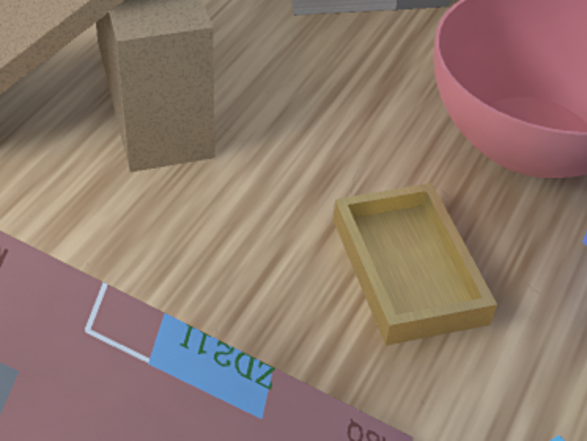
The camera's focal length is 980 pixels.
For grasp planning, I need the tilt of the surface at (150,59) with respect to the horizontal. 90°
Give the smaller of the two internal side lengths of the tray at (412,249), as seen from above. 4.1 cm
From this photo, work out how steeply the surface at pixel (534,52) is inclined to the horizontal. 56°
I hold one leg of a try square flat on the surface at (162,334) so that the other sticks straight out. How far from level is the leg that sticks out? 62°
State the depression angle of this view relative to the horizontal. 47°
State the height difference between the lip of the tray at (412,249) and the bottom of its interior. 1.0 cm
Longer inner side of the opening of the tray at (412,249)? 6.9 cm
